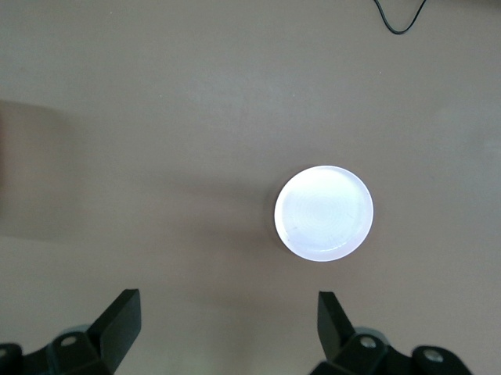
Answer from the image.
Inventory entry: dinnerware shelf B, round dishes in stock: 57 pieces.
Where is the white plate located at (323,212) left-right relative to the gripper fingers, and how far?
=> Right 151 mm.
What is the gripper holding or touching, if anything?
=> Nothing, it's empty
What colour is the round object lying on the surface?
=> The round object is white.
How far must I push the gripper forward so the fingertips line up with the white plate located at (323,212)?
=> 415 mm.
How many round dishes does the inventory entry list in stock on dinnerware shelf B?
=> The entry lists 57 pieces in stock.
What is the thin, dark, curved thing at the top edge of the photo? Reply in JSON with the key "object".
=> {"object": "a cable or cord"}
